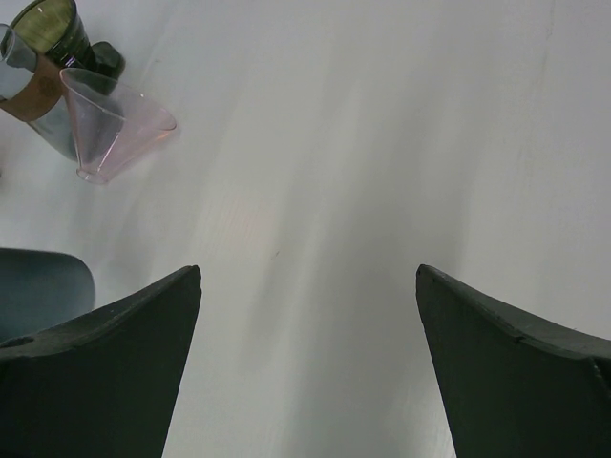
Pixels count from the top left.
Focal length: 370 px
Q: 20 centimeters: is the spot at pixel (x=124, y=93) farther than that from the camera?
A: yes
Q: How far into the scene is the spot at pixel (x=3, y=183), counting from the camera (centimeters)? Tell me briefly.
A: Roughly 48.3 centimeters from the viewpoint.
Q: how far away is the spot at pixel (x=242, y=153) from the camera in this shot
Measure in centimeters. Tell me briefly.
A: Roughly 38.1 centimeters.
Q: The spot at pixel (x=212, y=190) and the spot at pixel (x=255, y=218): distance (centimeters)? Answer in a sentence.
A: They're about 6.1 centimeters apart.
